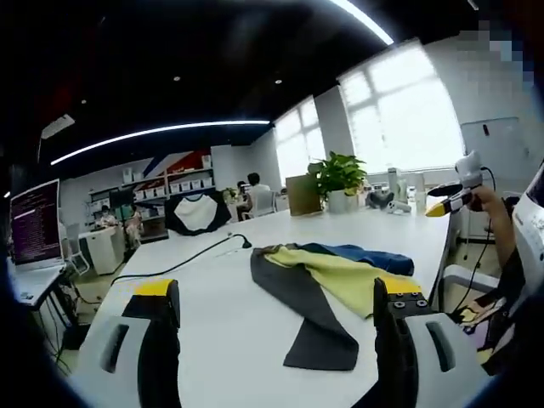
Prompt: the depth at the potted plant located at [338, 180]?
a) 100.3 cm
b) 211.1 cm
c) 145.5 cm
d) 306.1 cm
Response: a

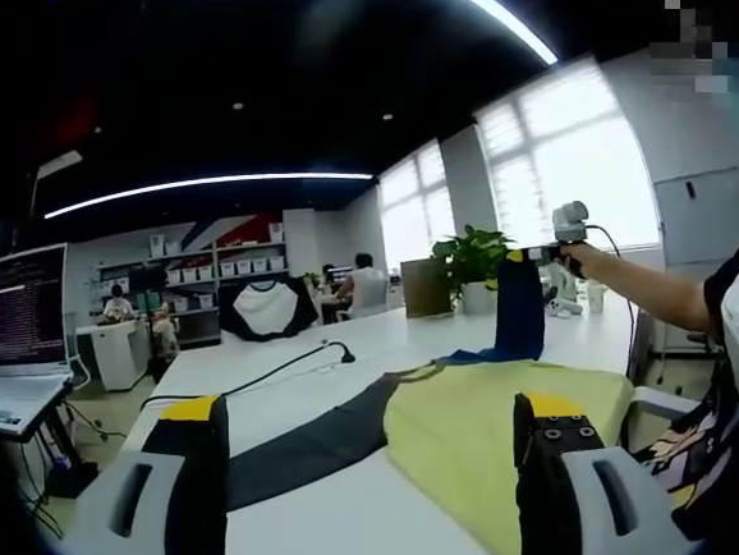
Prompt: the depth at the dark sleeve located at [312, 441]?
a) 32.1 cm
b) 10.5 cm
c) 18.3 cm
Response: a

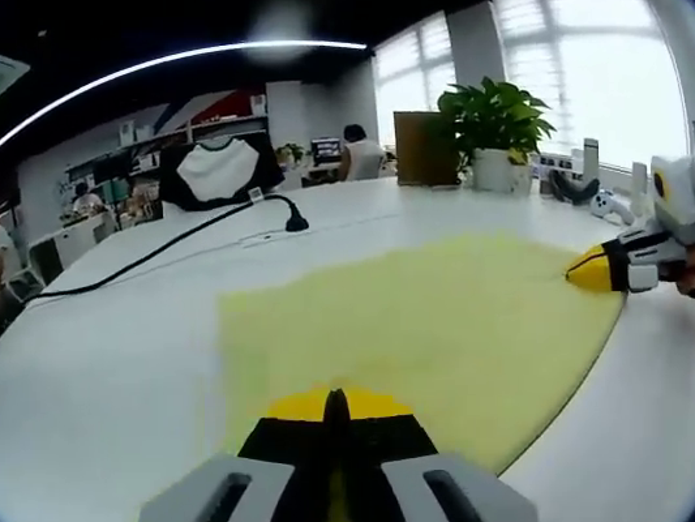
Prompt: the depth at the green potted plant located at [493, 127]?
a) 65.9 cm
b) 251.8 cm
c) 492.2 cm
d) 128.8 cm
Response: a

